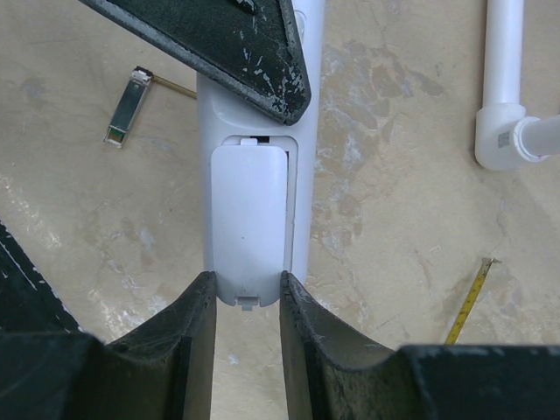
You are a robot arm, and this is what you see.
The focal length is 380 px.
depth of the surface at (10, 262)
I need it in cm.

25.0 cm

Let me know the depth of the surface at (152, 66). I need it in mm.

276 mm

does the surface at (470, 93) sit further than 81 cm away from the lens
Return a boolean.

false

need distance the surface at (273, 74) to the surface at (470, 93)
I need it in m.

0.272 m

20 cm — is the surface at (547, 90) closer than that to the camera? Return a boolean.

false

